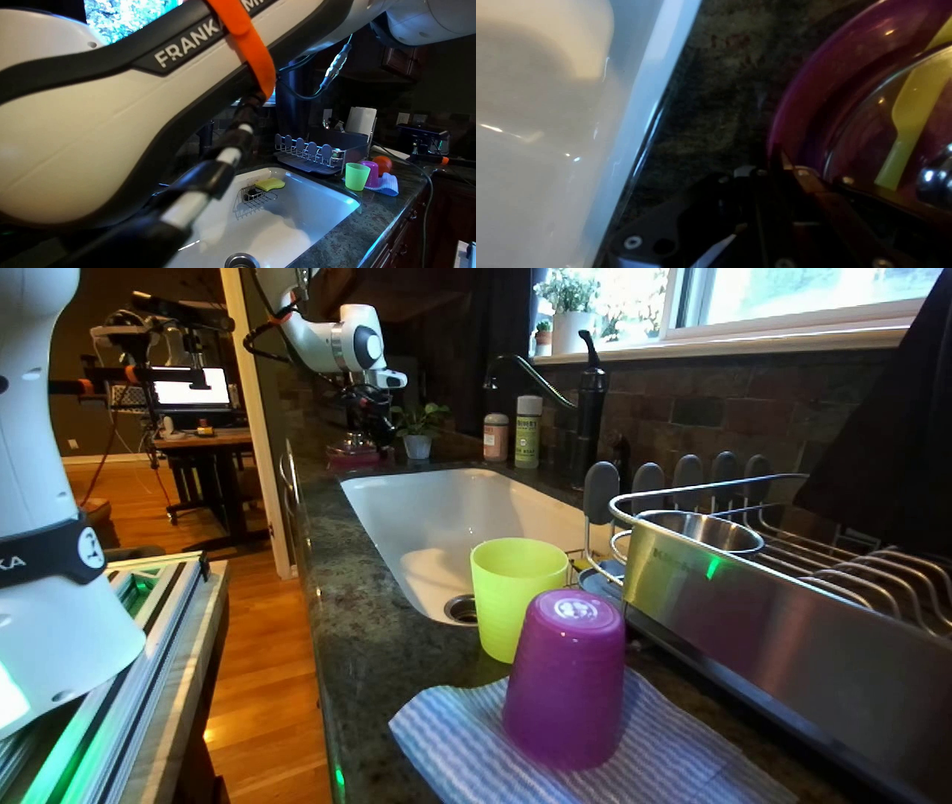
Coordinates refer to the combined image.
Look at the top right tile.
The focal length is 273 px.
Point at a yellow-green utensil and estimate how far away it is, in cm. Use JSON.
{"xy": [910, 111], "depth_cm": 14.0}
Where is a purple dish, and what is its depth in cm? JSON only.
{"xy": [810, 89], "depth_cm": 15.0}
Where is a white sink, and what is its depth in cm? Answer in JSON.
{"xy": [543, 167], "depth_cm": 39.7}
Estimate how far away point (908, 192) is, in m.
0.150
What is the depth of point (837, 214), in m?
0.092
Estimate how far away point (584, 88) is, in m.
0.368
